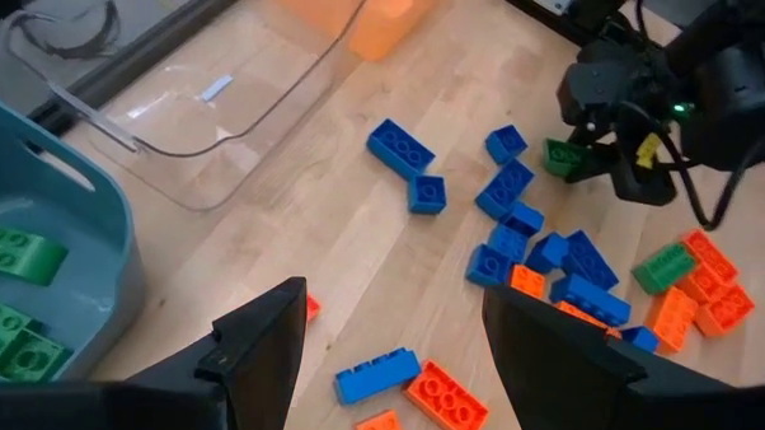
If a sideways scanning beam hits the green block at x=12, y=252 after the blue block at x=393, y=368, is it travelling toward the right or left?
left
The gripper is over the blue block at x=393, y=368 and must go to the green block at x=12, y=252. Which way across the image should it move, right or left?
left
